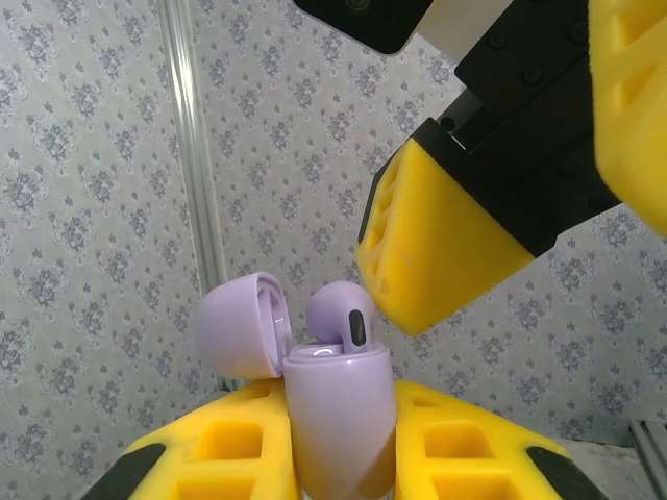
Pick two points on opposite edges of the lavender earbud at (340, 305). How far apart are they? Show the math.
Real span ≈ 1.2 cm
Endpoints: (335, 342), (344, 281)
Span in the image = √((344 − 335)² + (342 − 281)²) = 62 px
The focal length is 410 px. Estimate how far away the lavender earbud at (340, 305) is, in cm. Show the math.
Distance from the camera = focal length × real span ÷ span in the image = 410 × 1.2 ÷ 62 = 7.9 cm
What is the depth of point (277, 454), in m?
0.060
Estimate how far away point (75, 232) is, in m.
0.596
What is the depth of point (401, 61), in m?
0.644
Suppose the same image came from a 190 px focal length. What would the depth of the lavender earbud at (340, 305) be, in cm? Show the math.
Distance from the camera = focal length × real span ÷ span in the image = 190 × 1.2 ÷ 62 = 3.7 cm
